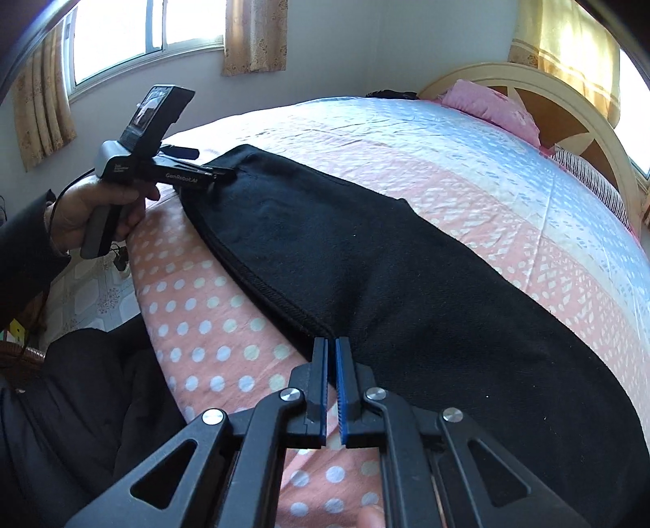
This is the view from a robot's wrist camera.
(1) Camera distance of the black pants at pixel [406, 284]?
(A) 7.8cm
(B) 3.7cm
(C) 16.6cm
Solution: (C)
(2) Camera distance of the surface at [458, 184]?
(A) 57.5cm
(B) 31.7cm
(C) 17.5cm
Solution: (B)
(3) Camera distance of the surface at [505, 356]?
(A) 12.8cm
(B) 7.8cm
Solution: (A)
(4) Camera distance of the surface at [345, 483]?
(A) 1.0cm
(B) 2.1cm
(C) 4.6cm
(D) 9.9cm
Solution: (D)
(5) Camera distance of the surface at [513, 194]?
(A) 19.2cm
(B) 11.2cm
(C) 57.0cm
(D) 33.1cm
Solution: (D)
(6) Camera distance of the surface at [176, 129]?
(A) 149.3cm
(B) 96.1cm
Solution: (B)
